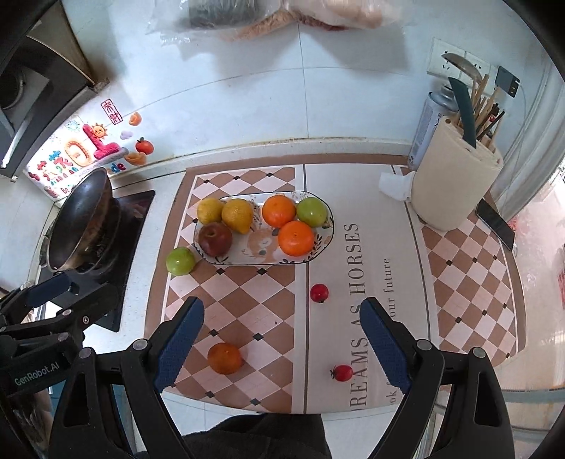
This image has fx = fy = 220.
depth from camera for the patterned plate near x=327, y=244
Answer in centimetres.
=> 37.6 centimetres
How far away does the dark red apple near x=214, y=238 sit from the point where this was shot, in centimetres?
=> 37.3 centimetres
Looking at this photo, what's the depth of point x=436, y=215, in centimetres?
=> 36.0 centimetres
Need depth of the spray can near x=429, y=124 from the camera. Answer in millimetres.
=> 326 millimetres
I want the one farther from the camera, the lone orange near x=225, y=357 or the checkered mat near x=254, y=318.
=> the checkered mat
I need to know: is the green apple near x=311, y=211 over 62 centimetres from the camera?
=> nope
